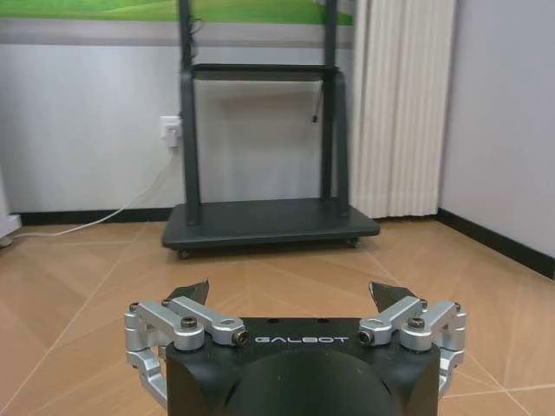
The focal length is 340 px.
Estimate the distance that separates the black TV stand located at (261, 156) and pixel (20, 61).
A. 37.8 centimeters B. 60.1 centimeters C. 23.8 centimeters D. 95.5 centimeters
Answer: D
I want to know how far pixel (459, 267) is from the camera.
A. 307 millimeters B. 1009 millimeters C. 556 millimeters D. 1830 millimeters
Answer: B
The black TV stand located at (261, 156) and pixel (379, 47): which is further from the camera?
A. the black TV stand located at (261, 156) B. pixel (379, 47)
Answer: A
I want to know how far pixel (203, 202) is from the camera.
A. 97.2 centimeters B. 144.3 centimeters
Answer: B
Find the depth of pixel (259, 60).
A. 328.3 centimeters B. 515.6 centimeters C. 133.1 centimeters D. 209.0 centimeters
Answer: C
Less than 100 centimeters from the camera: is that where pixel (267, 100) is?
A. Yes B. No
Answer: B
